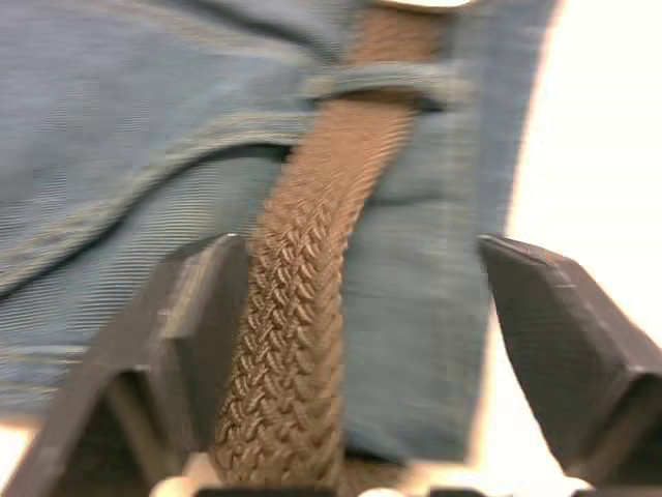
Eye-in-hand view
<question>distance from camera to pixel x=299, y=65? I need it in cm. Roughly is fine.</question>
<answer>Around 14 centimeters.</answer>
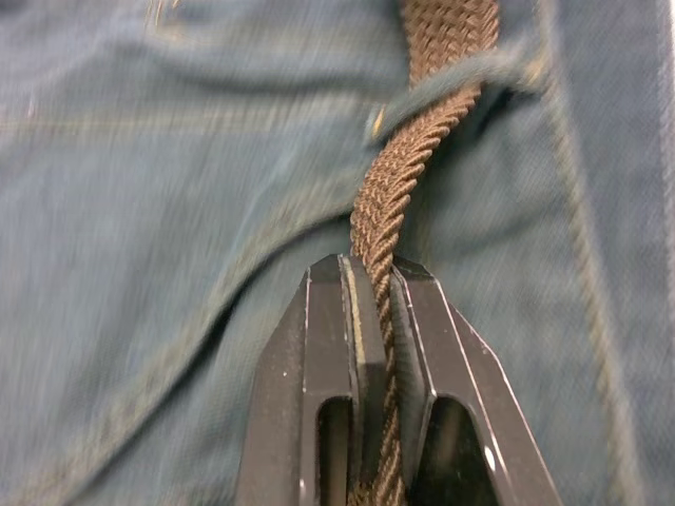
<question>distance from camera to pixel x=271, y=367? I need it in cm. Roughly is fine.</question>
<answer>Around 6 centimeters.</answer>
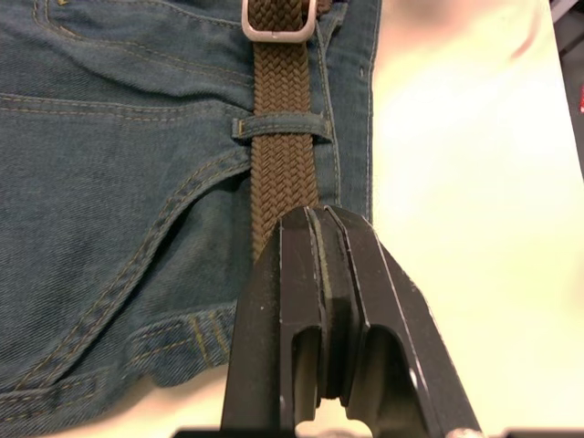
<question>distance from camera to pixel x=81, y=167? I need it in cm. Roughly is fine.</question>
<answer>Around 17 centimeters.</answer>
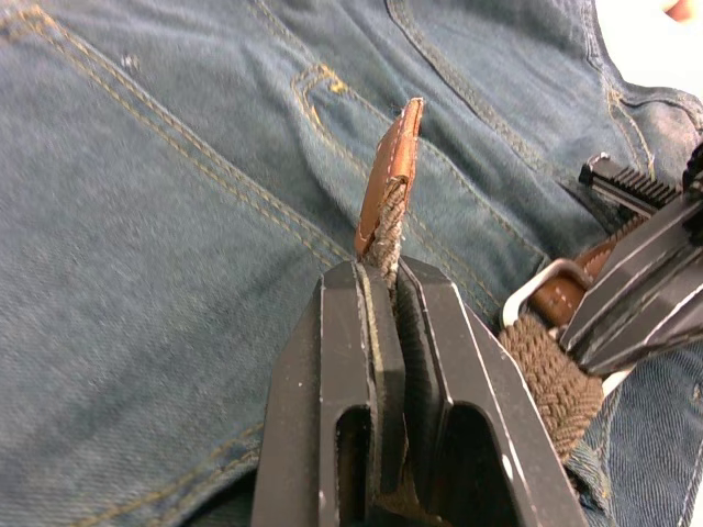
<question>distance from camera to pixel x=604, y=42? I need it in cm. Roughly is fine.</question>
<answer>Around 31 centimeters.</answer>
